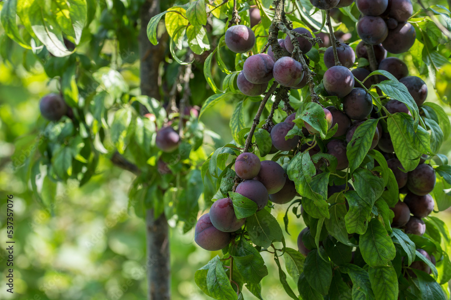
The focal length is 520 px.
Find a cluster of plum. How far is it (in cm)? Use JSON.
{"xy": [251, 189], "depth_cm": 56.2}
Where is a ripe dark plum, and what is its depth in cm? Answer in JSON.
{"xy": [210, 235], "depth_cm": 58.1}
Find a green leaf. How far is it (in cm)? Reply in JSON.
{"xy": [307, 182], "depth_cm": 53.9}
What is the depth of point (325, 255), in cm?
62.6
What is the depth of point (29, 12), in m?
0.769
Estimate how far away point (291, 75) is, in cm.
57.1
